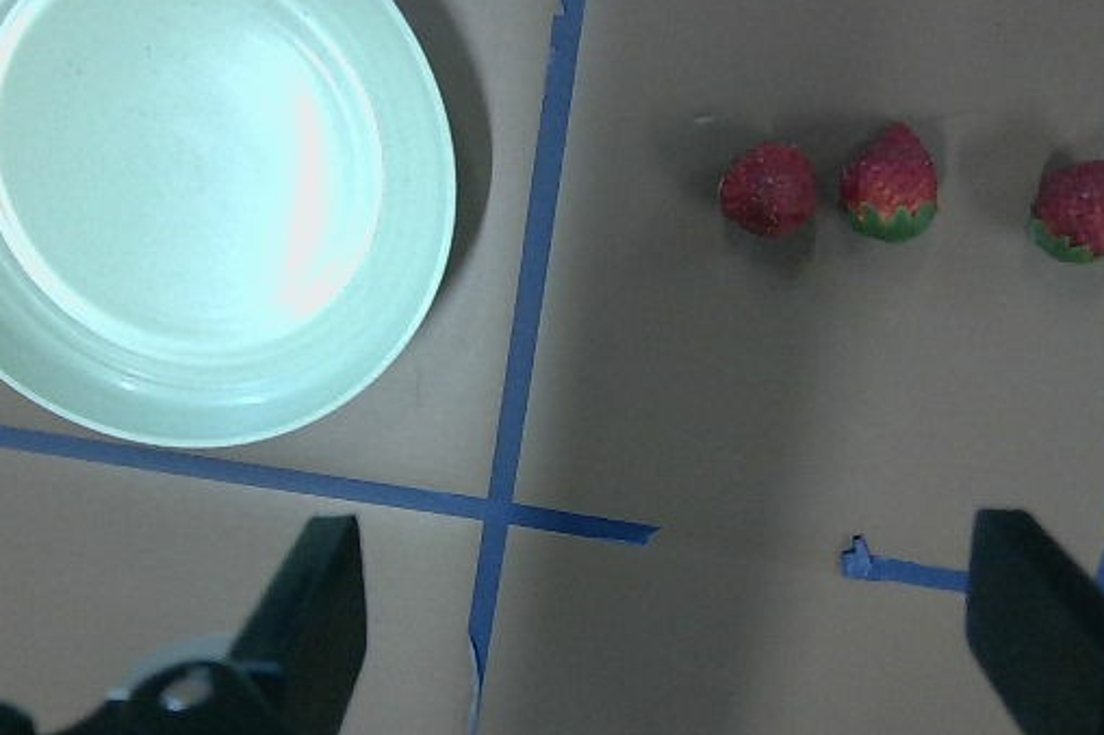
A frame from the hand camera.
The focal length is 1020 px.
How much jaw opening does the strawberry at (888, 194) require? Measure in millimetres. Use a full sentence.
The estimated width of the strawberry at (888, 194) is 32 millimetres.
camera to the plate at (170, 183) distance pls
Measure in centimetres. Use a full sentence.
The estimated depth of the plate at (170, 183) from the camera is 35.3 centimetres.
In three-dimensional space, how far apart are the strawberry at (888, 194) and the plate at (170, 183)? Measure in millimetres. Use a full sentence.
The straight-line distance between the strawberry at (888, 194) and the plate at (170, 183) is 243 millimetres.
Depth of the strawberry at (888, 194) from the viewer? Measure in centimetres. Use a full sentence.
From the viewpoint of this photo, the strawberry at (888, 194) is 32.2 centimetres away.
